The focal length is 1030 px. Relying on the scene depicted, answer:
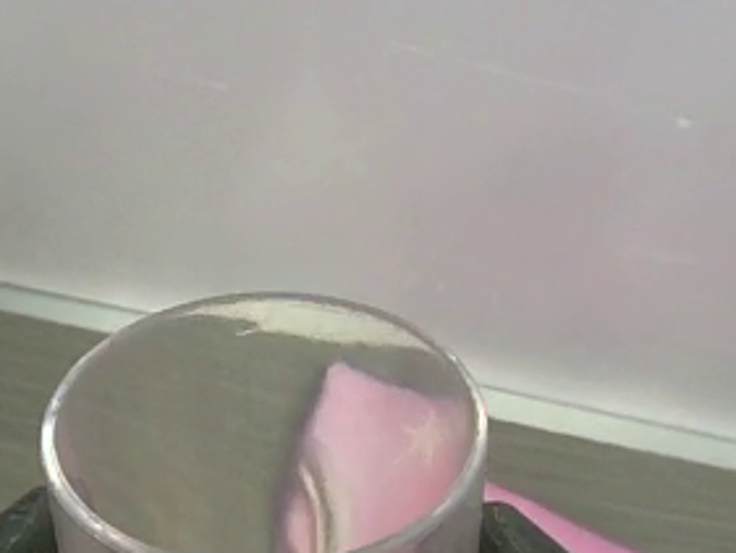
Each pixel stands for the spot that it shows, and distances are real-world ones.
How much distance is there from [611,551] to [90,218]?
0.339m

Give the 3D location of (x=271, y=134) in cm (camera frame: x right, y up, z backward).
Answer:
(-4.5, 6.4, -47.9)

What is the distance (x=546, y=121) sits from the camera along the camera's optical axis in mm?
461

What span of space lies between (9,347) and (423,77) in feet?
0.923

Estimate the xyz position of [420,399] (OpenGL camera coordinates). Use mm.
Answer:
(7, -17, -143)

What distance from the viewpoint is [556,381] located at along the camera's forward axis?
63.8 centimetres

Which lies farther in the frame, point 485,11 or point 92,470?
point 485,11

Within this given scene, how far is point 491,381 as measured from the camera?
0.644 metres

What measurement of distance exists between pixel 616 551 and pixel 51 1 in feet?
1.333

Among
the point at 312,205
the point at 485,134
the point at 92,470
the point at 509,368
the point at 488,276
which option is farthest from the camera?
the point at 509,368

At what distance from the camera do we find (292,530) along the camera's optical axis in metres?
0.163

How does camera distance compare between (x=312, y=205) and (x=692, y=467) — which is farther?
(x=692, y=467)

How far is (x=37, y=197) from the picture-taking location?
20.84 inches

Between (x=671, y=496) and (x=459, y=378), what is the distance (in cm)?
54.3

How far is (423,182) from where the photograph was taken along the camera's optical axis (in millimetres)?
499

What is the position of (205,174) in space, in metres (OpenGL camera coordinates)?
(-0.079, 0.049, -0.504)

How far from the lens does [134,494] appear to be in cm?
14.4

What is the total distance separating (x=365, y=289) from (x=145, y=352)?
1.426 ft

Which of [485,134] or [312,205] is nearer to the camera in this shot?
[485,134]

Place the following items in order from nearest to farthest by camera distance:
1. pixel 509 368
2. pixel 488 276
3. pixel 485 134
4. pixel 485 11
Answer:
pixel 485 11 → pixel 485 134 → pixel 488 276 → pixel 509 368

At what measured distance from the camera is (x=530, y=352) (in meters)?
0.615

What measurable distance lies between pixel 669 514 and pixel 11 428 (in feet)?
1.282

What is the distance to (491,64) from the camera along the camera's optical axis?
0.437 m
